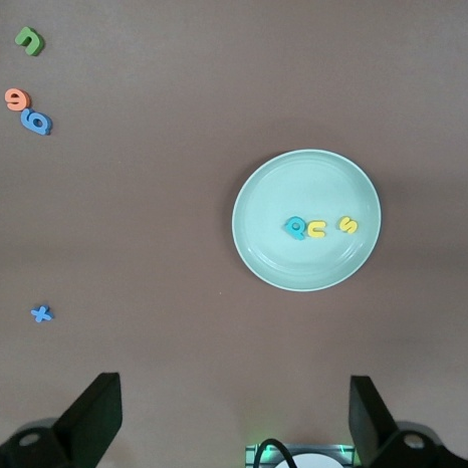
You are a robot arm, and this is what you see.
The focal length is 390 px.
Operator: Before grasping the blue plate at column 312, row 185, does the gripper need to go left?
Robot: no
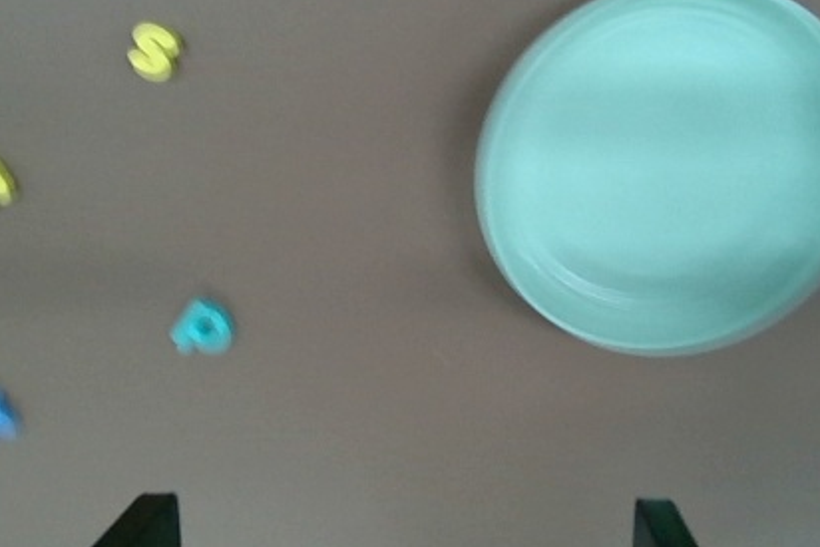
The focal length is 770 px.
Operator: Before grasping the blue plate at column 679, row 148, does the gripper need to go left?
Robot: no
